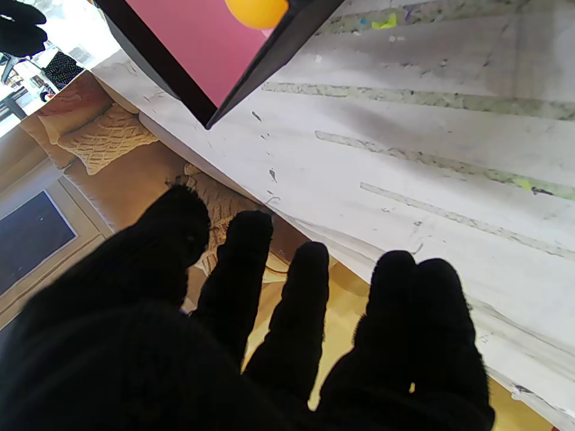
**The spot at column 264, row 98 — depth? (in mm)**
approximately 280 mm

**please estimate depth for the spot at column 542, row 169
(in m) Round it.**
approximately 0.16 m

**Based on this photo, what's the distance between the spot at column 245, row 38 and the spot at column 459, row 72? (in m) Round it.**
approximately 0.13 m

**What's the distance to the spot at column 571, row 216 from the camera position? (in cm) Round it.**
approximately 17 cm

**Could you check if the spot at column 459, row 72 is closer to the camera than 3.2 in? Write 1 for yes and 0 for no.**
0

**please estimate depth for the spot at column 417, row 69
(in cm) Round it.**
approximately 17 cm

